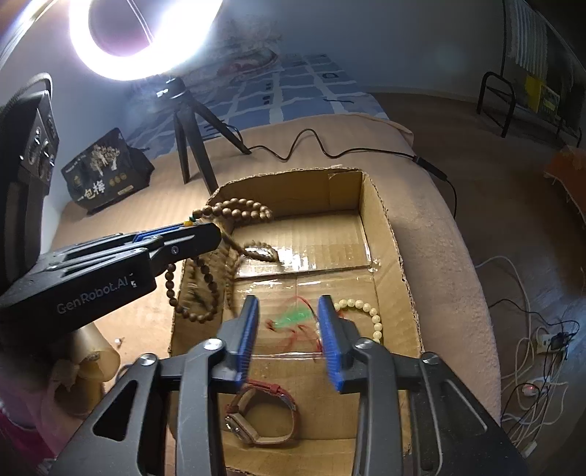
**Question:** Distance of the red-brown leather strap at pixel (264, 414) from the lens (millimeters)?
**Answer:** 154 millimeters

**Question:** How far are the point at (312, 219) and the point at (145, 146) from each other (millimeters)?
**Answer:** 672 millimeters

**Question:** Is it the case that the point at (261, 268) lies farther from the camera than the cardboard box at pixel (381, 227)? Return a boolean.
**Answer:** true

